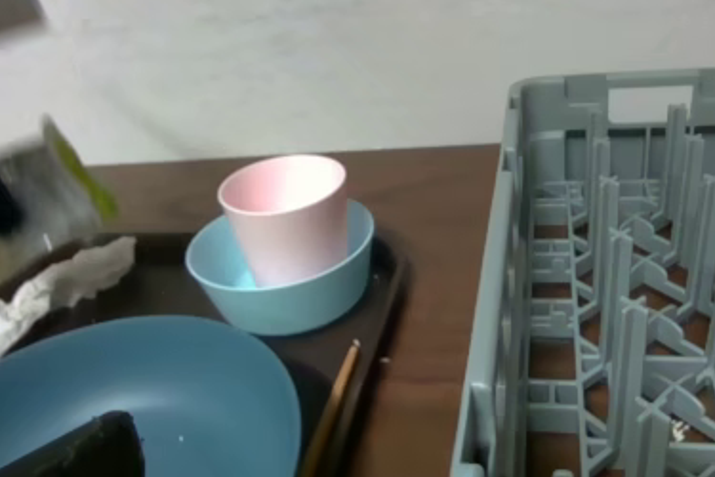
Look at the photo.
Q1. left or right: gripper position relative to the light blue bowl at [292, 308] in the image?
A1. right

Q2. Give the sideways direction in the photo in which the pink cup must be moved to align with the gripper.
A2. right

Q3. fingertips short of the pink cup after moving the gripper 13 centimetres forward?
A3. yes

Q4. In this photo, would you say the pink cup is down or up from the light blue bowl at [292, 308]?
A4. up

